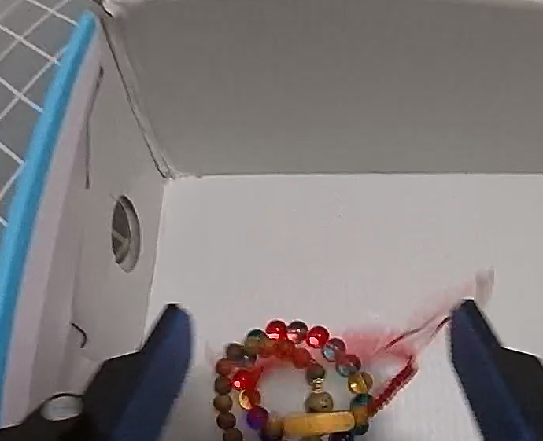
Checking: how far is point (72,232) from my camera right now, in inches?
6.0in.
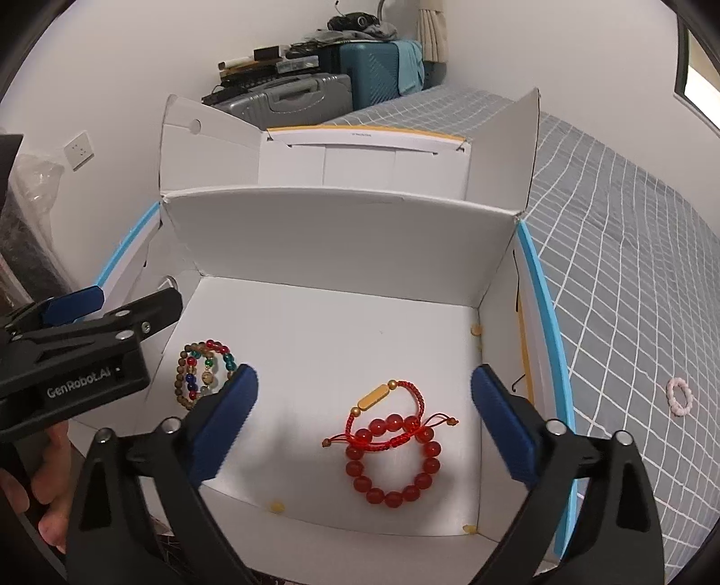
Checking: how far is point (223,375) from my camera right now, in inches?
8.9in.
